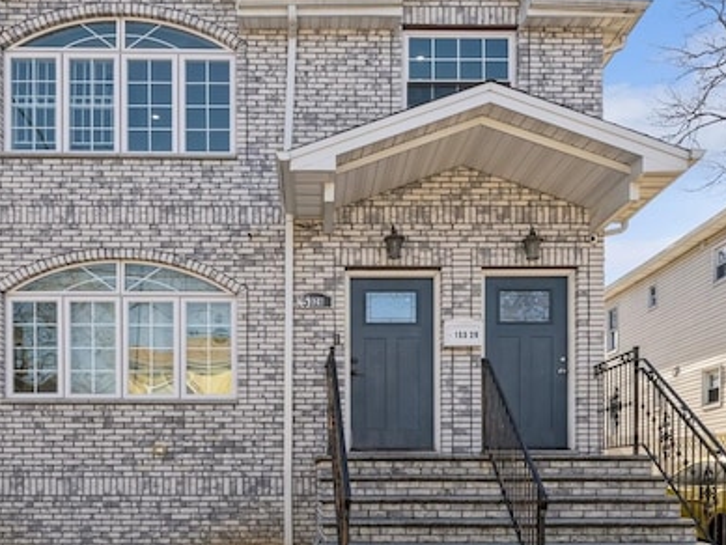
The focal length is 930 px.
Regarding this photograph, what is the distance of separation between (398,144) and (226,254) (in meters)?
2.19

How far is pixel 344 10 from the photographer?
9.60 m

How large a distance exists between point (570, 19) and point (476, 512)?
5.18 meters

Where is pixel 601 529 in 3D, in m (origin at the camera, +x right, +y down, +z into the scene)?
(1.97, 2.12, 7.74)

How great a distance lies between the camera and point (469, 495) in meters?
8.19

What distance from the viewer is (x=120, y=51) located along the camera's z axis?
9.68m

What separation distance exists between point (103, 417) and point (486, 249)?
4.26 meters

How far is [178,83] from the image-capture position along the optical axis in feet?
31.8

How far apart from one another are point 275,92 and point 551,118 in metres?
2.97

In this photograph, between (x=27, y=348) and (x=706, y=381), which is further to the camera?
(x=706, y=381)

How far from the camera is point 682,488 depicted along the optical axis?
8561 millimetres

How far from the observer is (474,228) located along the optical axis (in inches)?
380

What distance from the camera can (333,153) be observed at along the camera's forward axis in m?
8.14

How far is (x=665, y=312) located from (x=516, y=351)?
41.6 feet

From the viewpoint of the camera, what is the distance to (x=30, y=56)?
9635mm

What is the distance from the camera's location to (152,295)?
9.46 meters

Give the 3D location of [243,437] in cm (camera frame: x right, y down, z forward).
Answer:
(-120, 166, 929)

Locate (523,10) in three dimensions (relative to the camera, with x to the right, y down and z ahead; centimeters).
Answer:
(168, -274, 987)

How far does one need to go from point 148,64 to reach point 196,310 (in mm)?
2648

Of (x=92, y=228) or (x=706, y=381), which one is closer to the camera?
(x=92, y=228)
